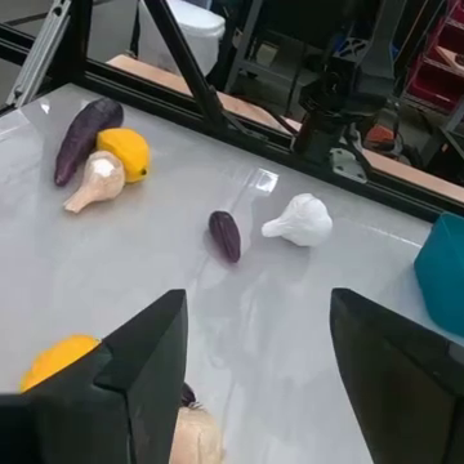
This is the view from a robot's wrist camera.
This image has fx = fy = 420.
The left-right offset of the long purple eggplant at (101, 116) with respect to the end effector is 145 mm to the left.
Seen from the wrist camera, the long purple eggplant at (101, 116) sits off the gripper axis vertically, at 15 mm up.
